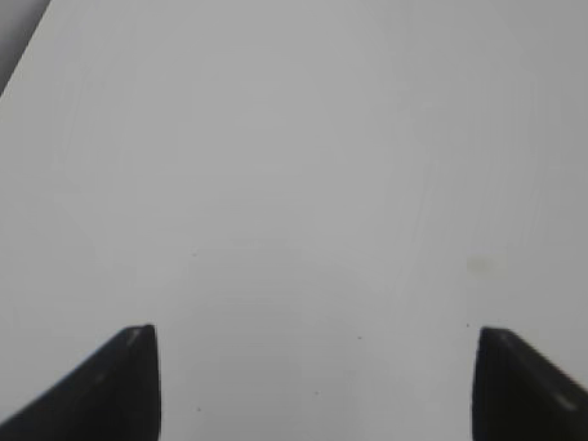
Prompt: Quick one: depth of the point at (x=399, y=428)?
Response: About 13.6 in.

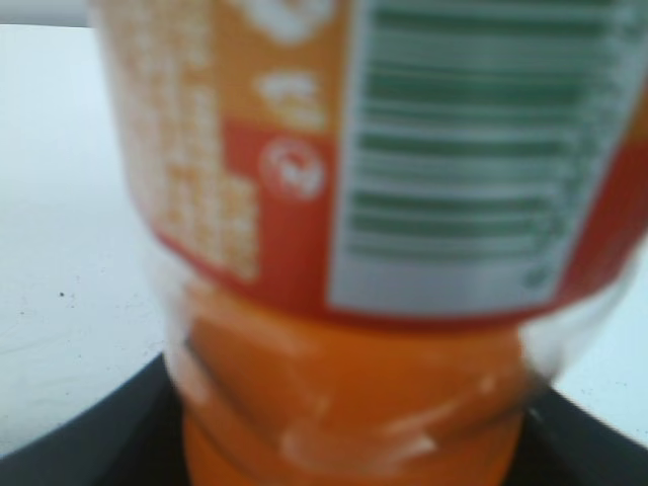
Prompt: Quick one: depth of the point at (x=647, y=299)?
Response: About 7.1 in.

